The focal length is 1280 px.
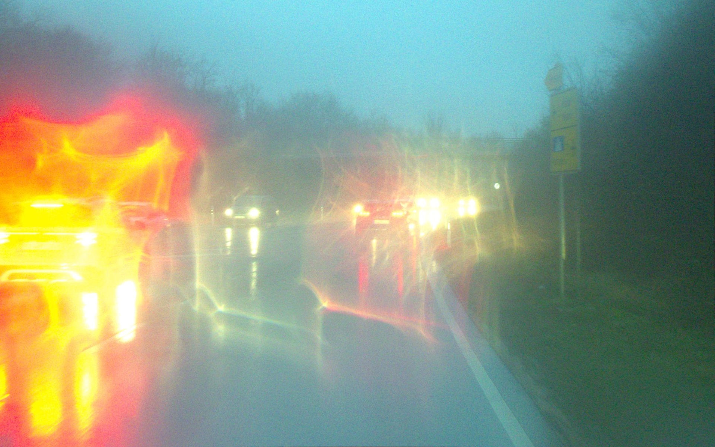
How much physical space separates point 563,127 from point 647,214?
8877mm

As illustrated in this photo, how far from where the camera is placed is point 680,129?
30.6 metres

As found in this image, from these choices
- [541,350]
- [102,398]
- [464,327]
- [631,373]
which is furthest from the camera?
[102,398]

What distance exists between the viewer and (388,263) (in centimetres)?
4156

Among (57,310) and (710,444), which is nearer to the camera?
(710,444)

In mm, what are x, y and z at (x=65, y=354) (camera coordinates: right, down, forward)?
(-3991, 1854, 17580)

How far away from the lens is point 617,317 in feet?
59.0

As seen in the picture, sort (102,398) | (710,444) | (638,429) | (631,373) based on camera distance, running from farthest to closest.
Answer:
(102,398) → (631,373) → (638,429) → (710,444)

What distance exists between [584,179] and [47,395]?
817 centimetres

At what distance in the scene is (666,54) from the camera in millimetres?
27167

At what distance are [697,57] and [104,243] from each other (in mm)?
12734

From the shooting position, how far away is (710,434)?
814cm

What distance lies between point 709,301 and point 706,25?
272 inches

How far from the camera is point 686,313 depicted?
20461 millimetres

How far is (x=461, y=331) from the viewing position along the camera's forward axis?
15.1 meters

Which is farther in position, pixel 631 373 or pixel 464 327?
pixel 464 327

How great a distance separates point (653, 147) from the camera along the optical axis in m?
31.0

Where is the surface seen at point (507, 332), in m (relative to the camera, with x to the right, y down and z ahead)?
(1.92, 1.42, 16.01)

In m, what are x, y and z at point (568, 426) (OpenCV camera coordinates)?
(1.50, 1.45, 8.99)

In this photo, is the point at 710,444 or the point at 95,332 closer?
the point at 710,444

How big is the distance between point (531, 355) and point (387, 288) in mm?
28496

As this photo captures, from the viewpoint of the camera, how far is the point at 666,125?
30772 mm

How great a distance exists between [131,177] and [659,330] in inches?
295
